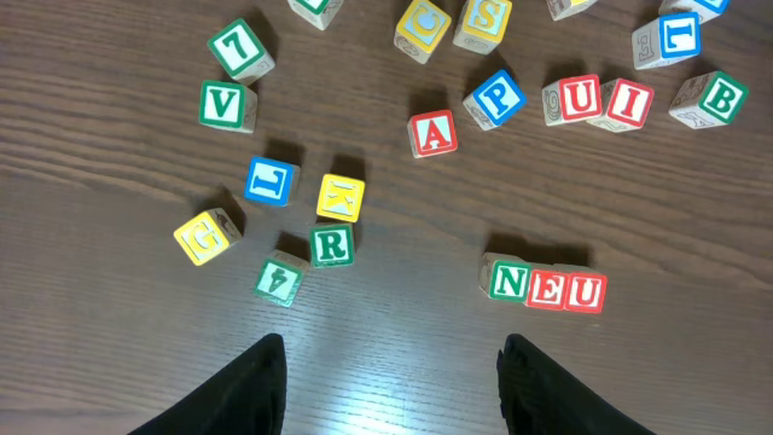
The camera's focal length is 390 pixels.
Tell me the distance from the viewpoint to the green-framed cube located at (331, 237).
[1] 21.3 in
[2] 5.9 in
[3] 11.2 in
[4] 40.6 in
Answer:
3
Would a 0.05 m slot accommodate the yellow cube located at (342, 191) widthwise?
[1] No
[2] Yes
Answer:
2
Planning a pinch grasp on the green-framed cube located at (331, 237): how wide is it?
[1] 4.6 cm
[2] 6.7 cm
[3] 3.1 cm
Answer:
3
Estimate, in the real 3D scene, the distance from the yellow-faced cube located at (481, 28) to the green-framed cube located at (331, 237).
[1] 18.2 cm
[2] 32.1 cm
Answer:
1
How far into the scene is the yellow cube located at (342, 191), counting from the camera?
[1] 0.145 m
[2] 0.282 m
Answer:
2
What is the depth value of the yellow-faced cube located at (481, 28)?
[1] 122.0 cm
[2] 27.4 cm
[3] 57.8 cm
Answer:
2
